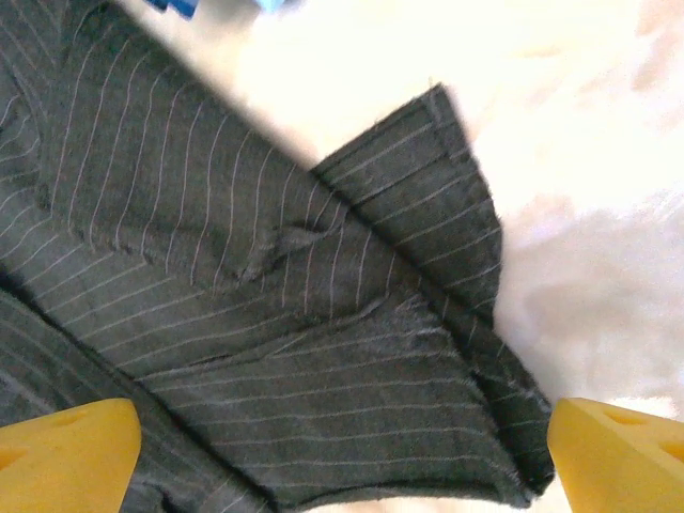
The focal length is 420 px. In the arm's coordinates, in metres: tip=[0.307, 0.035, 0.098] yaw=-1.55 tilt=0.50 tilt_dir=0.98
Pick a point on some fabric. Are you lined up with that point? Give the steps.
Fabric: pixel (289, 317)
Going straight down, the gripper lands at: (424, 322)
Error right in the image: about -0.065 m
Error up in the image: about -0.009 m
Image right, in the arm's axes = (cos(yaw), sin(yaw)) = (cos(-1.55), sin(-1.55)) = (0.021, -1.000)
Image up, in the arm's axes = (-sin(yaw), cos(yaw)) = (1.000, 0.021)
Move = error right * image right + error up * image up = -0.065 * (0.021, -1.000) + (-0.009) * (1.000, 0.021) = (-0.010, 0.065) m
New position = tip + move = (0.307, 0.035) + (-0.010, 0.065) = (0.297, 0.100) m
Length of the move = sqrt((-0.010)^2 + 0.065^2) = 0.066 m
Lined up (within 0.02 m)? 0.066 >= 0.02, so no
